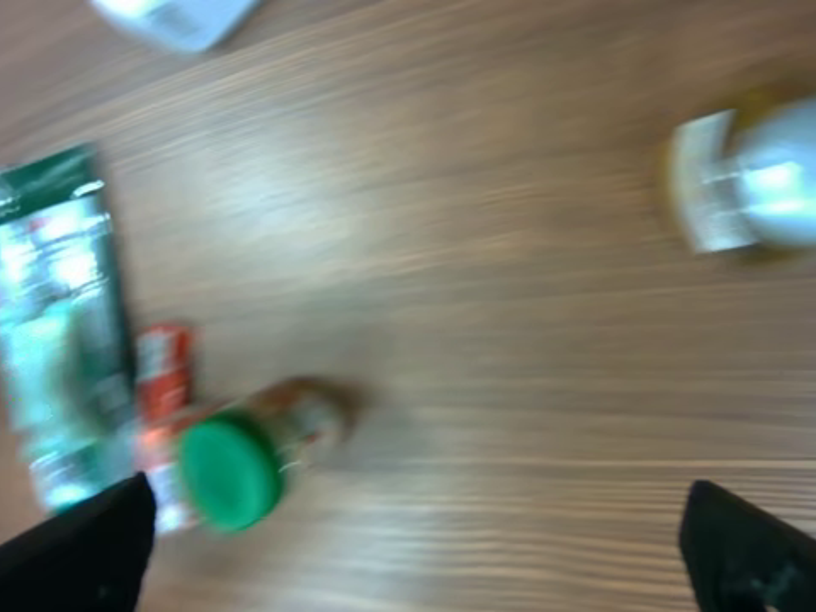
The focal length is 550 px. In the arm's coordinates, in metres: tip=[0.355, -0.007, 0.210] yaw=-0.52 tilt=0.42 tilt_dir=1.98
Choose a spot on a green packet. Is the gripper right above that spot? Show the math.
Green packet: pixel (55, 325)
Spot straight below the gripper: (557, 301)
Gap right in the picture ~ -0.350 m
Gap up in the picture ~ -0.035 m
Picture right, in the arm's axes = (cos(yaw), sin(yaw)) = (cos(-0.52), sin(-0.52)) = (0.868, -0.497)
Picture up, in the arm's axes = (-sin(yaw), cos(yaw)) = (0.497, 0.868)
Move = gap right * picture right + gap up * picture up = -0.350 * (0.868, -0.497) + (-0.035) * (0.497, 0.868) = (-0.321, 0.144) m
Goal = tip + move = (0.355, -0.007) + (-0.321, 0.144) = (0.034, 0.137) m
Length of the move = sqrt((-0.321)**2 + 0.144**2) = 0.352 m
Lined up (within 0.02 m)? 0.352 >= 0.02, so no
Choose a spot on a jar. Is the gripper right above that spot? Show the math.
Jar: pixel (271, 432)
Spot straight below the gripper: (557, 301)
Gap right in the picture ~ -0.142 m
Gap up in the picture ~ -0.072 m
Picture right, in the arm's axes = (cos(yaw), sin(yaw)) = (cos(-0.52), sin(-0.52)) = (0.868, -0.497)
Picture up, in the arm's axes = (-sin(yaw), cos(yaw)) = (0.497, 0.868)
Move = gap right * picture right + gap up * picture up = -0.142 * (0.868, -0.497) + (-0.072) * (0.497, 0.868) = (-0.159, 0.008) m
Goal = tip + move = (0.355, -0.007) + (-0.159, 0.008) = (0.196, 0.001) m
Length of the move = sqrt((-0.159)**2 + 0.008**2) = 0.159 m
Lined up (within 0.02 m)? 0.159 >= 0.02, so no
